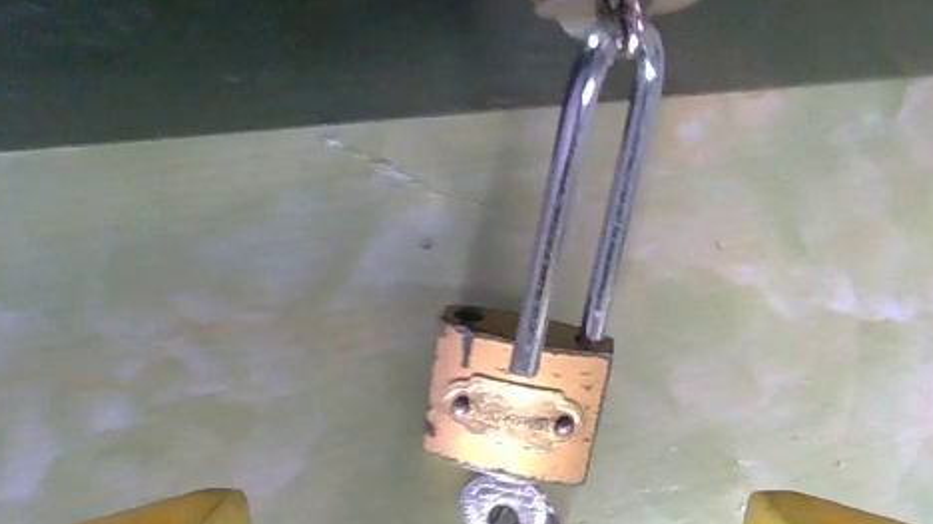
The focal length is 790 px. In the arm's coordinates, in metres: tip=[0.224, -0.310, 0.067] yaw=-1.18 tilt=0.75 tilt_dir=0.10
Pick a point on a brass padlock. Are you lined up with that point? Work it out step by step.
Brass padlock: pixel (519, 377)
Where the gripper would land if lowered vertically: (433, 457)
Offset right in the image ≈ 0.012 m
Offset up in the image ≈ 0.013 m
Image right, in the arm's axes = (cos(yaw), sin(yaw)) = (cos(-1.18), sin(-1.18)) = (0.381, -0.925)
Image up, in the arm's axes = (-sin(yaw), cos(yaw)) = (0.925, 0.381)
Move = offset right * image right + offset up * image up = 0.012 * (0.381, -0.925) + 0.013 * (0.925, 0.381) = (0.017, -0.006) m
New position = tip + move = (0.224, -0.310) + (0.017, -0.006) = (0.241, -0.316) m
Length of the move = sqrt(0.017^2 + (-0.006)^2) = 0.018 m
Lined up (within 0.02 m)? 0.018 < 0.02, so yes
